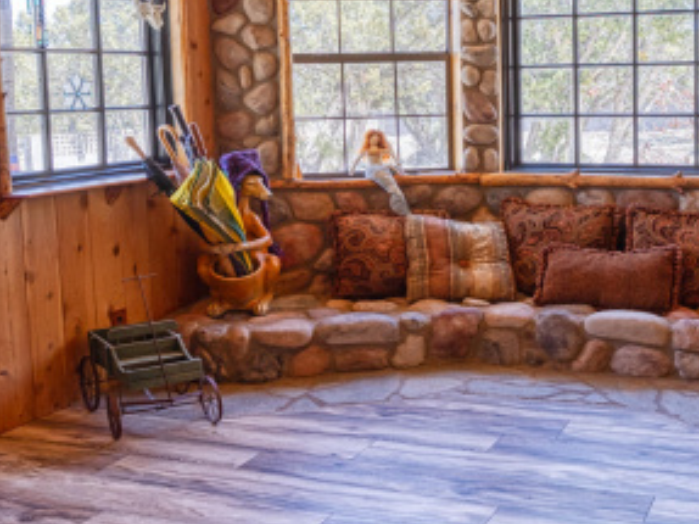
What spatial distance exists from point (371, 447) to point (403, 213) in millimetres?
1668

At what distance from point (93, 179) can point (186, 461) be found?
1.41m

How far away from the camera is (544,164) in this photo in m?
5.46

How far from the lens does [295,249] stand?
211 inches

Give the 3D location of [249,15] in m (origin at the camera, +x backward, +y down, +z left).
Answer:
(-5.24, -1.22, 0.49)

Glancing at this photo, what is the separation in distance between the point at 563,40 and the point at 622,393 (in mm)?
1874

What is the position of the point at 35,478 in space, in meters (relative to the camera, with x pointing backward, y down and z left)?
(-3.80, 0.73, 1.06)

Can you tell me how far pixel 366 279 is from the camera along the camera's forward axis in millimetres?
5167

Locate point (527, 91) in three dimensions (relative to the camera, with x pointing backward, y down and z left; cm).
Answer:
(-540, -89, -92)

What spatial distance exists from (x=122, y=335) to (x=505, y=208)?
2016 mm

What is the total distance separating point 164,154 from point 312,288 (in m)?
1.04

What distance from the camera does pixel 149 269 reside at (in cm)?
508

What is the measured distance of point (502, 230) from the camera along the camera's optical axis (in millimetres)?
5257

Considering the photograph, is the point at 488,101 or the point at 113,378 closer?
the point at 113,378

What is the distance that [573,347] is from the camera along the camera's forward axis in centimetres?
478

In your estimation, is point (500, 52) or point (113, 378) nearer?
point (113, 378)

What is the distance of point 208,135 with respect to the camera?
533 centimetres

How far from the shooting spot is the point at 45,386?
14.8 ft

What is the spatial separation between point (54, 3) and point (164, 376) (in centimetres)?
163

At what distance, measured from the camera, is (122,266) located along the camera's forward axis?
488cm
